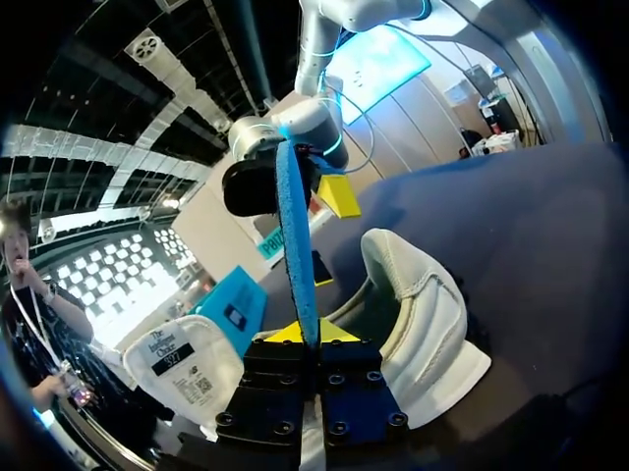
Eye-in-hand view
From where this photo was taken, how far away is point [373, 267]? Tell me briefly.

It's about 0.13 m away.

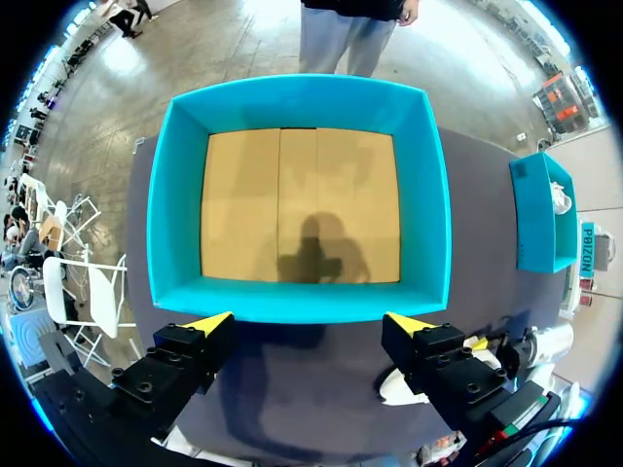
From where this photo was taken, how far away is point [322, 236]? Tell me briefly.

It's about 0.34 m away.

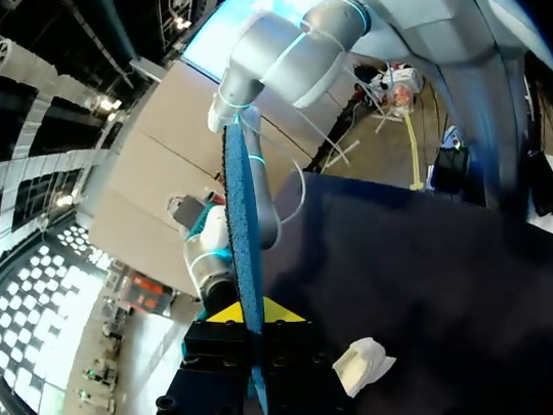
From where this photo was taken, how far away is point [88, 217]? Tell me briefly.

It's about 5.80 m away.

